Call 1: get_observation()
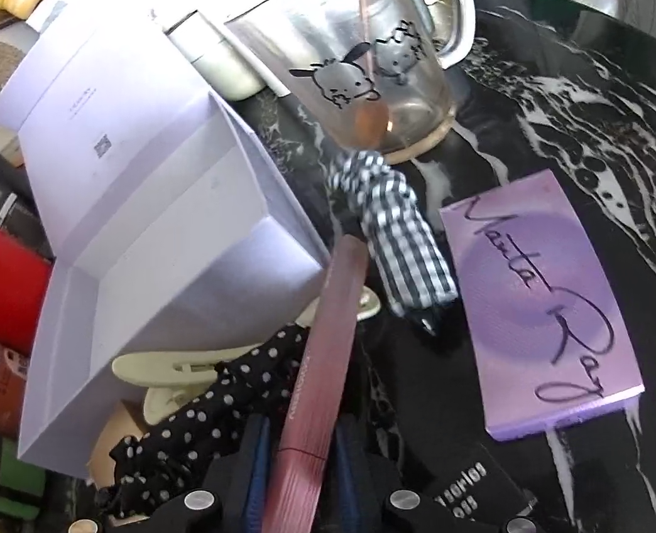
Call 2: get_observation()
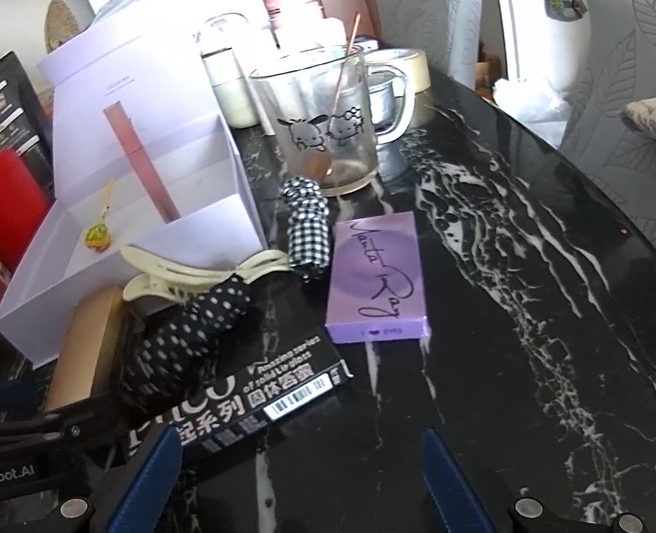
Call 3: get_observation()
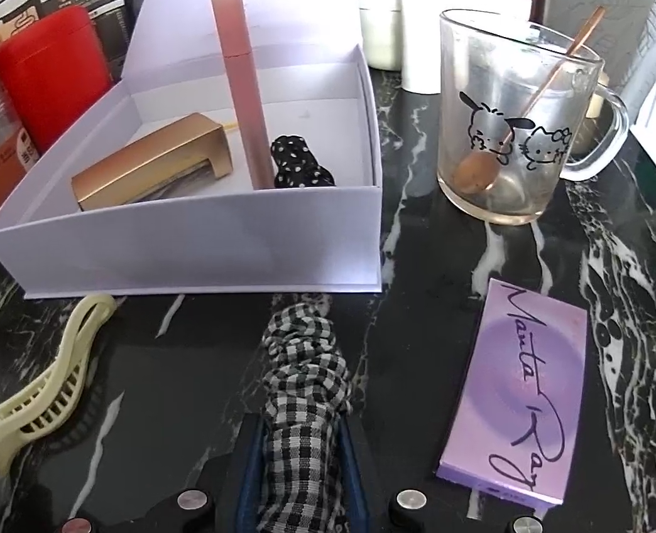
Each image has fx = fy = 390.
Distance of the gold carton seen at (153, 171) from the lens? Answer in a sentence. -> The distance between the camera and the gold carton seen at (153, 171) comes out to 21.3 centimeters.
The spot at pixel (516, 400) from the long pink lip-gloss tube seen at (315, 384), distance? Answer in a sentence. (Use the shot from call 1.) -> The spot at pixel (516, 400) and the long pink lip-gloss tube seen at (315, 384) are 6.0 centimeters apart.
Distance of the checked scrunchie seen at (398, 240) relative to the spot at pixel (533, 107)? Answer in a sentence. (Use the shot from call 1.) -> distance from the spot at pixel (533, 107) to the checked scrunchie seen at (398, 240) is roughly 12.0 centimeters
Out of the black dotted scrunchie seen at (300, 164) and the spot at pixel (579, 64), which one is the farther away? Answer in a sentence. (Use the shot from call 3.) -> When the black dotted scrunchie seen at (300, 164) and the spot at pixel (579, 64) are compared by camera distance, the farther is the black dotted scrunchie seen at (300, 164).
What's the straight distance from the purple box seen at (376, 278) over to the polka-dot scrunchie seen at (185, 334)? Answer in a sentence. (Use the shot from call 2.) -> The segment joining the purple box seen at (376, 278) and the polka-dot scrunchie seen at (185, 334) has a length of 10.9 centimeters.
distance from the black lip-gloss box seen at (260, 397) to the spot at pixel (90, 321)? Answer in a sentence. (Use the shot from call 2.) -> The spot at pixel (90, 321) lies at a distance from the black lip-gloss box seen at (260, 397) of about 12.9 centimeters.
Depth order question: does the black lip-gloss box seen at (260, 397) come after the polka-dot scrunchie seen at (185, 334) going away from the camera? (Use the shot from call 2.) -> No
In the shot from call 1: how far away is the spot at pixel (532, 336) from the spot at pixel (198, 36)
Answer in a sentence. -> In the real scene, the spot at pixel (198, 36) and the spot at pixel (532, 336) are separated by 37.9 centimeters, point to point.
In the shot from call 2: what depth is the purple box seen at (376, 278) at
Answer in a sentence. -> The purple box seen at (376, 278) lies at roughly 20.6 centimeters from the camera.
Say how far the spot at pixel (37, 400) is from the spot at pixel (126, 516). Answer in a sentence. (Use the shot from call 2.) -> Taking depth into account, the spot at pixel (37, 400) and the spot at pixel (126, 516) are 24.1 centimeters apart.
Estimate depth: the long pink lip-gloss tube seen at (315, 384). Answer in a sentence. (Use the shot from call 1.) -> Measured from the camera, the long pink lip-gloss tube seen at (315, 384) is 11.3 centimeters away.
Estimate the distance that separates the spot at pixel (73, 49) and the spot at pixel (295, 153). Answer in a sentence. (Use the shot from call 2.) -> The estimated distance from the spot at pixel (295, 153) to the spot at pixel (73, 49) is 42.8 centimeters.
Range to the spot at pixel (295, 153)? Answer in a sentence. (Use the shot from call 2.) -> The scene depth at the spot at pixel (295, 153) is 28.4 centimeters.
